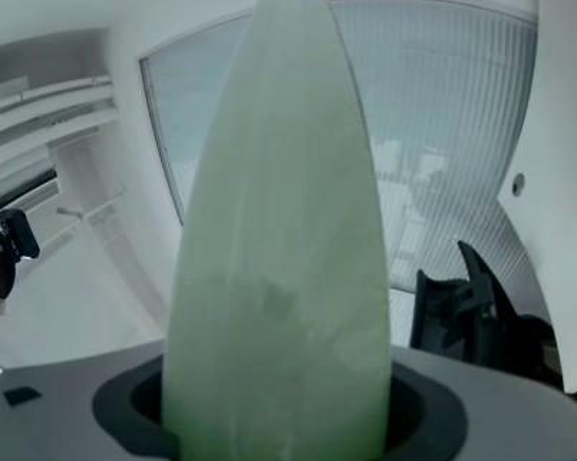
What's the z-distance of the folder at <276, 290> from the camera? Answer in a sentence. Measured from the camera, the folder at <276, 290> is 7.1 cm away.
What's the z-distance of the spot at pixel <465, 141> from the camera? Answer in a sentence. Measured from the camera, the spot at pixel <465, 141> is 53.1 cm away.
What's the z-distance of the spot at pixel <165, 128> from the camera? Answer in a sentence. Measured from the camera, the spot at pixel <165, 128> is 105.0 cm away.
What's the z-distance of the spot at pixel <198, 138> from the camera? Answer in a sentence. Measured from the camera, the spot at pixel <198, 138> is 98.8 cm away.
